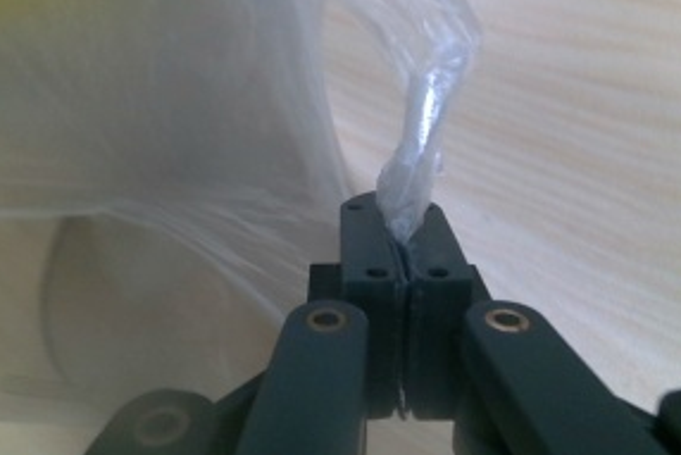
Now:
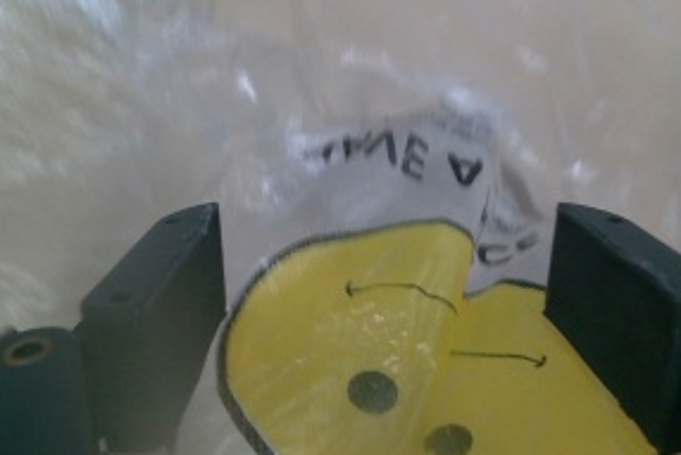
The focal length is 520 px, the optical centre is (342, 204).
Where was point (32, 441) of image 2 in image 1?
on the gripper
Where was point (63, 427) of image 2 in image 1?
on the gripper
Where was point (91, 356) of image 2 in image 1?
on the gripper
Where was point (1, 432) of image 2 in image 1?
on the gripper
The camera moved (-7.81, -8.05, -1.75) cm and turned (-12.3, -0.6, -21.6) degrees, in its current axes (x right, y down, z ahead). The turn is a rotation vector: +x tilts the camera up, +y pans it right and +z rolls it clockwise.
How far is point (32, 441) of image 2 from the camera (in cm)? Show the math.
In image 1: it moves with the camera, so can't triangulate
Estimated depth ≈ 4.9 cm
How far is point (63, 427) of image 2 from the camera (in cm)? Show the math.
In image 1: it moves with the camera, so can't triangulate
Estimated depth ≈ 5.1 cm
